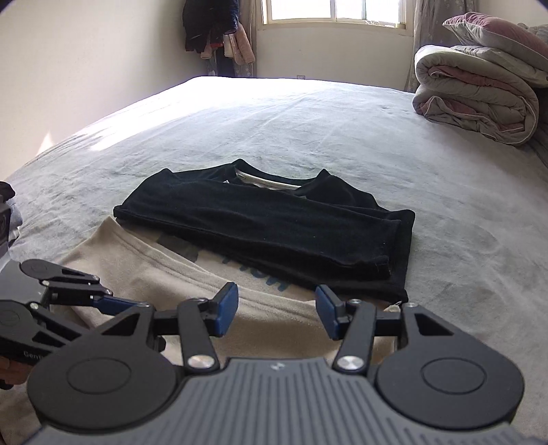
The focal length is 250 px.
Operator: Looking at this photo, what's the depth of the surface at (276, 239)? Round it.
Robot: About 28 cm
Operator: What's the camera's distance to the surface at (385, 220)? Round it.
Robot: About 28 cm
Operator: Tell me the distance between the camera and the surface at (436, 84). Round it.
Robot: About 63 cm
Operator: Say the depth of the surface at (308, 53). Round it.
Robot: About 202 cm
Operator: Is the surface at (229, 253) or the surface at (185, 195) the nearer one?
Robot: The surface at (229, 253)
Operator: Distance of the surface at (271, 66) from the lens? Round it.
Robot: About 222 cm
